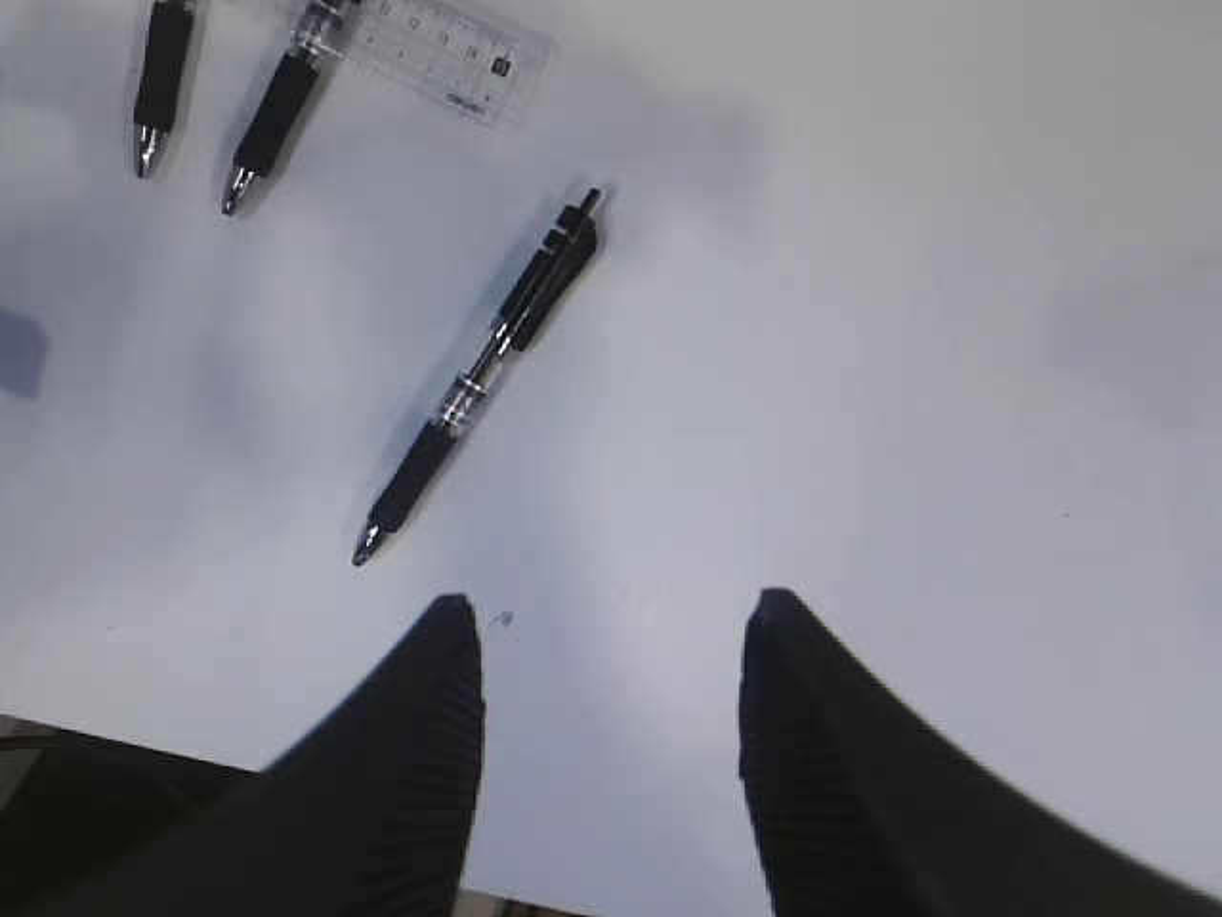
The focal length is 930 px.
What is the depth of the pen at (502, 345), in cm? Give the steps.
True span: about 14.1 cm
Opposite edges: (357, 564), (593, 209)
Span in pixels = sqrt((593 - 357)^2 + (564 - 209)^2) = 426 px
Depth = focal length * true span / span in pixels = 930 * 14.1 / 426 = 30.8 cm
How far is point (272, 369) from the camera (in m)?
0.314
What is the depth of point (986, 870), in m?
0.063
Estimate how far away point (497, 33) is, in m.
0.303
